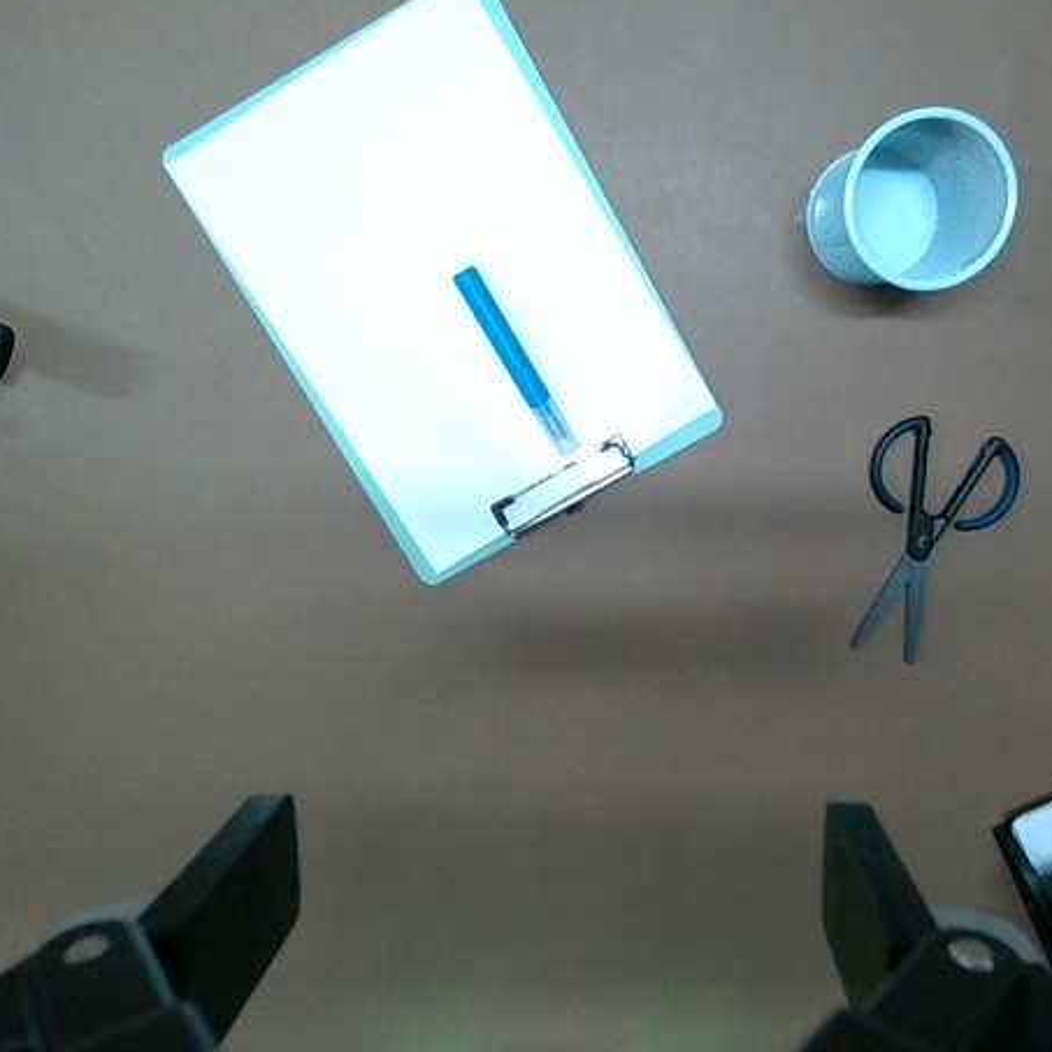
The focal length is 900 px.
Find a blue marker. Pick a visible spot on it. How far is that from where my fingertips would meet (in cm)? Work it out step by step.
Where the fingertips would meet: pixel (569, 826), depth ≈ 16.4 cm
Blue marker: pixel (474, 291), depth ≈ 54.0 cm
Forward = object depth − fingertip depth = 54.0 − 16.4 = 37.6 cm
Right of the fingertips ≈ -8.1 cm
Down from the fingertips ≈ -18.4 cm
Distance = √(forward² + right² + down²) = √(37.6² + (-8.1)² + (-18.4)²) = 42.6 cm
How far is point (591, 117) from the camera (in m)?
0.538
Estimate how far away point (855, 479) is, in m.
0.581
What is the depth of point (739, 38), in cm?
53.1
